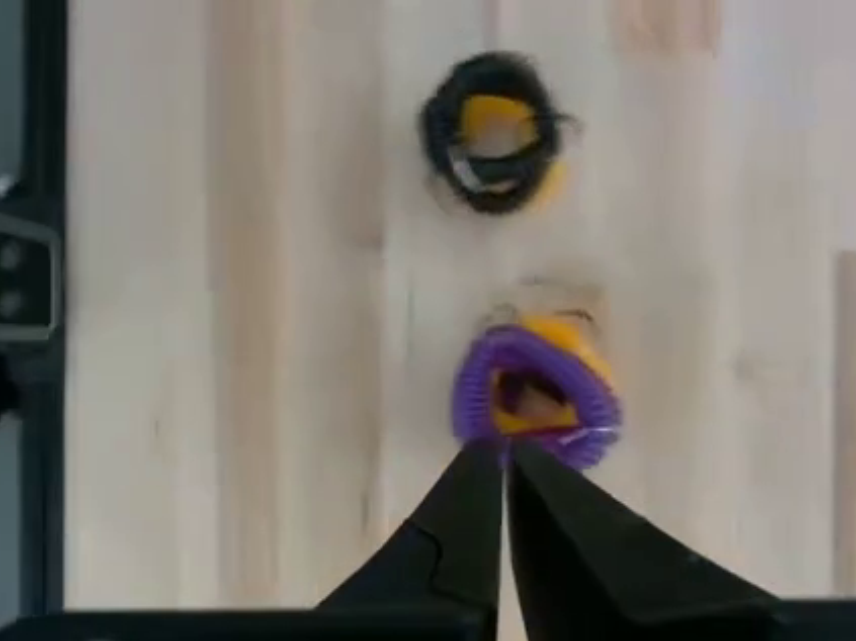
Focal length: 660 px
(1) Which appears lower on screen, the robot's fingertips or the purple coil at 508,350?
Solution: the robot's fingertips
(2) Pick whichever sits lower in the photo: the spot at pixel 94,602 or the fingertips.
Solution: the spot at pixel 94,602
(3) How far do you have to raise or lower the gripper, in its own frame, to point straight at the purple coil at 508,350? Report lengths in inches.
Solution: 1.0 inches down
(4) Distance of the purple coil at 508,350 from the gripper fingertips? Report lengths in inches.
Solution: 5.3 inches
